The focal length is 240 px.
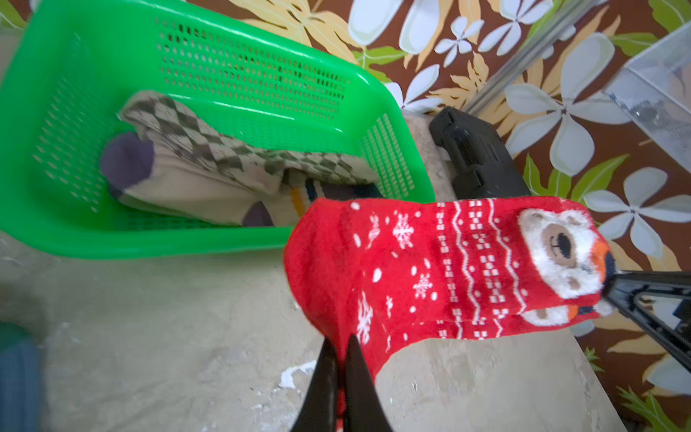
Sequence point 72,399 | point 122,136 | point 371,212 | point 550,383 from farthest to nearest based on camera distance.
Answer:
point 550,383 → point 122,136 → point 72,399 → point 371,212

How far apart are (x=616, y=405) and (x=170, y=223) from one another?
0.853 meters

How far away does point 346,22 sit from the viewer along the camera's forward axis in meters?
0.399

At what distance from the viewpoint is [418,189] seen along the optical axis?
0.315 meters

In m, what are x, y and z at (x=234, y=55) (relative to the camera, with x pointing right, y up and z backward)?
(-0.132, 0.178, -0.294)

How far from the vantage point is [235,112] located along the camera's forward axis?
33.9 centimetres

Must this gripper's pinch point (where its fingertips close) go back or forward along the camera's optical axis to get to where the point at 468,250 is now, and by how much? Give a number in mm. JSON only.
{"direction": "forward", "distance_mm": 59}

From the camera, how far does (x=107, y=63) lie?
24.1 centimetres

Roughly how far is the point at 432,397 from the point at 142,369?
302 mm

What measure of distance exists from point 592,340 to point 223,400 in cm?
72.1

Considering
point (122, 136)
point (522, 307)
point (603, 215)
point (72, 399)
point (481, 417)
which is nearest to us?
point (522, 307)

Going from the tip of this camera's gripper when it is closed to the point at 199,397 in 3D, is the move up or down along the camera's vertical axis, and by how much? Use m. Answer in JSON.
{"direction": "down", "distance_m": 0.094}

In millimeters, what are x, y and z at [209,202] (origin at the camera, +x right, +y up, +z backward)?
(-136, 10, -249)

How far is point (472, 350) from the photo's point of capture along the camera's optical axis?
1.159 ft

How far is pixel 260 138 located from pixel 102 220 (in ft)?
0.637

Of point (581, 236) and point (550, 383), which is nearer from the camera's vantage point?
point (581, 236)

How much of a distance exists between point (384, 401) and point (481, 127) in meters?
0.582

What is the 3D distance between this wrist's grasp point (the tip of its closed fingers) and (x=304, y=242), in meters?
0.042

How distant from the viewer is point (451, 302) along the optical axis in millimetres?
150

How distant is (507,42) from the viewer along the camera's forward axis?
546 millimetres

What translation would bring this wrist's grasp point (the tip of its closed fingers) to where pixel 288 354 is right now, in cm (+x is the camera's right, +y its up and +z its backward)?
(-5.5, -8.4, -14.9)

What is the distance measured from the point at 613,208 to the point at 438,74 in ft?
1.445

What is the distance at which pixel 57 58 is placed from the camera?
19.7 centimetres

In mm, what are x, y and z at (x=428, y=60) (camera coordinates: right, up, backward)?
(182, 305, -519)

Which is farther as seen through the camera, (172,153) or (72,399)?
(172,153)

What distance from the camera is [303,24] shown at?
383mm

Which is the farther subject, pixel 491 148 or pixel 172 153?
pixel 491 148
